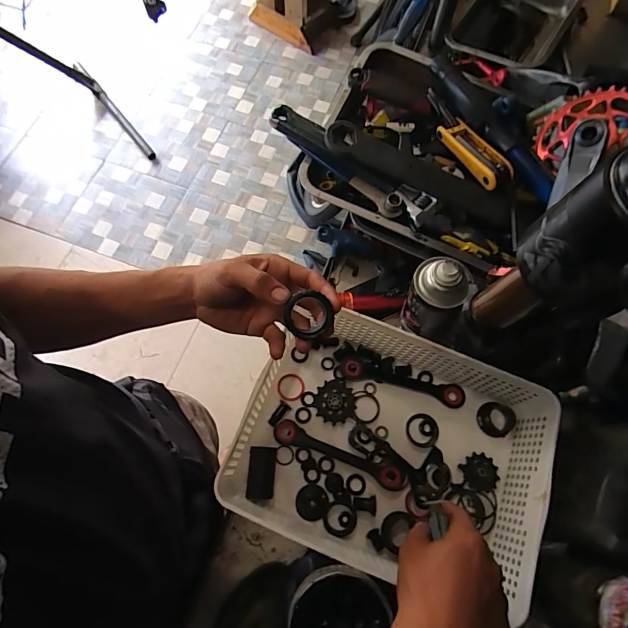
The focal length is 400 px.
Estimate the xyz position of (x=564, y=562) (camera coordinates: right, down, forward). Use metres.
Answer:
(0.247, 0.245, 0.400)

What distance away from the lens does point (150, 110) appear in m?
1.757

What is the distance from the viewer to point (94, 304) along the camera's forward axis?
0.402 meters

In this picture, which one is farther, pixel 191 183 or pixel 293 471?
pixel 191 183

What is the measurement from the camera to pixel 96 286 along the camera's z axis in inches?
15.88

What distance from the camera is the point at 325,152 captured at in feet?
1.796

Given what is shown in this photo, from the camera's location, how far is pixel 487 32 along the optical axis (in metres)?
0.826

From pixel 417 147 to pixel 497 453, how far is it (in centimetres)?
43.7

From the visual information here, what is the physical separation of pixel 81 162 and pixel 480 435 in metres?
1.876

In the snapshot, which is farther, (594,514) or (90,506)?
(594,514)

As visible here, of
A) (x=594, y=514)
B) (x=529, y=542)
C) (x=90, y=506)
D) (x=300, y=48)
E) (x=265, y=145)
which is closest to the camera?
(x=90, y=506)

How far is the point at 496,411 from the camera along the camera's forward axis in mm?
530

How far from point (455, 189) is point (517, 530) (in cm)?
41.5

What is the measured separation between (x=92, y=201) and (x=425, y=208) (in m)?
1.562

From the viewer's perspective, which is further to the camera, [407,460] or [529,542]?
[407,460]

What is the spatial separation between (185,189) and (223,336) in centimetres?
67.4

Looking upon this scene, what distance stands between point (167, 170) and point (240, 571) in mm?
1628

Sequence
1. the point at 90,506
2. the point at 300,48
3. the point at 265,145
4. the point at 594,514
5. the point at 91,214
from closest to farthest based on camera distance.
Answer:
the point at 90,506 < the point at 594,514 < the point at 91,214 < the point at 265,145 < the point at 300,48

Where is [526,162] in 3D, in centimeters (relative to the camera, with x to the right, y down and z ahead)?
(28.6, -20.4, 54.8)

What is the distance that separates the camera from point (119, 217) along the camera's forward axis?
1616 mm

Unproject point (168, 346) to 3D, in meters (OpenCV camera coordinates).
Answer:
(-0.528, 0.117, 1.449)

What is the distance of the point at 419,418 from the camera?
0.519 meters

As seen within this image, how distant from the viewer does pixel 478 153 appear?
0.551m
